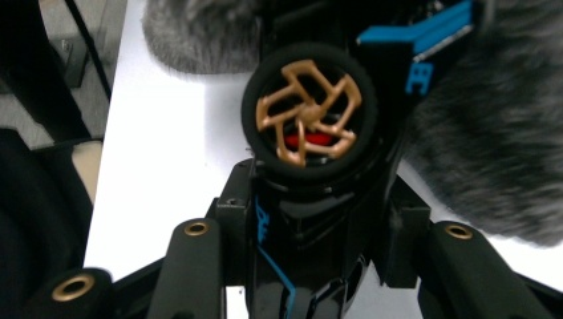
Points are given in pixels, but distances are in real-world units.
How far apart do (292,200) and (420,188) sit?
136 mm

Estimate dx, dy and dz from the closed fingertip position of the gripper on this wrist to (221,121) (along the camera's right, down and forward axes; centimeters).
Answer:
(-5.1, -3.3, 9.0)

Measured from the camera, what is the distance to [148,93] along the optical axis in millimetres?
213

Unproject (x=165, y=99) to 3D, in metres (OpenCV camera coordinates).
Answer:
(-0.085, -0.044, 0.211)

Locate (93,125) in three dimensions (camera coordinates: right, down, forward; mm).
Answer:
(-648, -116, 991)

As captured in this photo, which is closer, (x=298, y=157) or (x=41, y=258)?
(x=298, y=157)

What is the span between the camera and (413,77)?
0.060 metres

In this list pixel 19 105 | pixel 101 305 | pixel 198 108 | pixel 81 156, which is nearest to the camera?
pixel 101 305

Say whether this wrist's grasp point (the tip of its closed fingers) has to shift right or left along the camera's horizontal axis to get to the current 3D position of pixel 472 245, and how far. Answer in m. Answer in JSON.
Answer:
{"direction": "right", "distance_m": 0.033}

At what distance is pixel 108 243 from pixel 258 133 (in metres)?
0.141

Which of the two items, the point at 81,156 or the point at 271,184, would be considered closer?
the point at 271,184

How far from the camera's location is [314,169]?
0.067 m

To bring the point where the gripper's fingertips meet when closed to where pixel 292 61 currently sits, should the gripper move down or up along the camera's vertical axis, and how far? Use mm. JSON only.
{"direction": "up", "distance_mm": 27}

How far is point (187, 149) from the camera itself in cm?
19.1

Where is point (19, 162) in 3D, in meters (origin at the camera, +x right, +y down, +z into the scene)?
(-0.232, 0.003, 0.254)

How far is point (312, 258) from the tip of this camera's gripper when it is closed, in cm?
4.2

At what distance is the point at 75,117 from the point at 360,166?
19.60 inches

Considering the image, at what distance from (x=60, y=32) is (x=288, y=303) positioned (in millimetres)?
1563

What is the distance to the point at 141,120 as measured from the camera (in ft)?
0.661

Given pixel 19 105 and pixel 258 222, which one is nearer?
pixel 258 222

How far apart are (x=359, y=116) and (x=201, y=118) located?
0.159 m

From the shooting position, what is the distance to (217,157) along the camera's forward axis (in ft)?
0.618

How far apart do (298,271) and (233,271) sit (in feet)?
0.056

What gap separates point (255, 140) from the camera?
0.067 meters

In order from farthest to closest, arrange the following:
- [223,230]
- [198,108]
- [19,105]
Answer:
[19,105]
[198,108]
[223,230]

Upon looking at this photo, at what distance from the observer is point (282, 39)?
6.3 centimetres

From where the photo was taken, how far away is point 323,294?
78 millimetres
